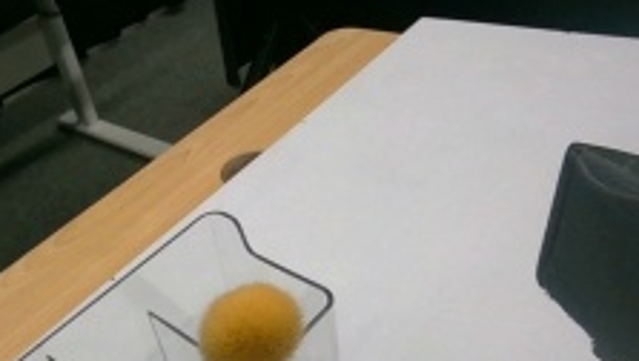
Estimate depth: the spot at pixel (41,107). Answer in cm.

Approximately 205.1 centimeters.

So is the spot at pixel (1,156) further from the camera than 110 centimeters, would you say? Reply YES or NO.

YES.

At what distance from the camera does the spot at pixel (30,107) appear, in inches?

Approximately 81.1 inches.

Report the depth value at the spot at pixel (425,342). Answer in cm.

Approximately 31.3 centimeters.

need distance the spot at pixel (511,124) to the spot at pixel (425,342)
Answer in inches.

Approximately 8.1 inches.

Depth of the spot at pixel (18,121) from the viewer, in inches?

Approximately 78.0 inches.

